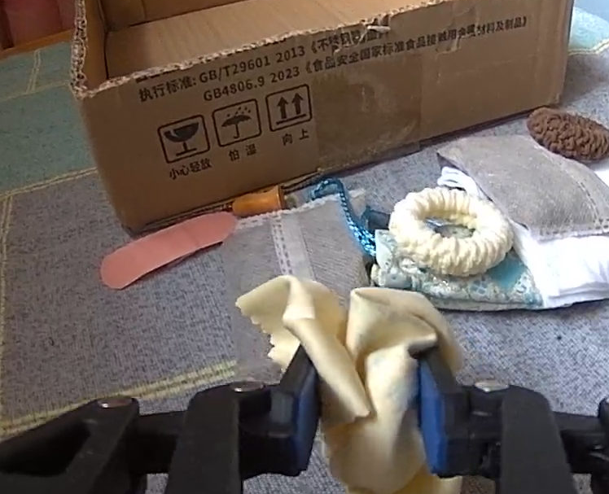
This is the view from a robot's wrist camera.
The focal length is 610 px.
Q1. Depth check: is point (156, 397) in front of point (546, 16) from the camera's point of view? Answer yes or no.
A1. Yes

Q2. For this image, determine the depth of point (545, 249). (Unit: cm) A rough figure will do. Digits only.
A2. 22

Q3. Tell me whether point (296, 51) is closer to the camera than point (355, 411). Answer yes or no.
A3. No

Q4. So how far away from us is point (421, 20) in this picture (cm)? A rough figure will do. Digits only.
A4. 26

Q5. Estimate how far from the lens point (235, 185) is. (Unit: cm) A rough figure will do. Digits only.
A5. 28

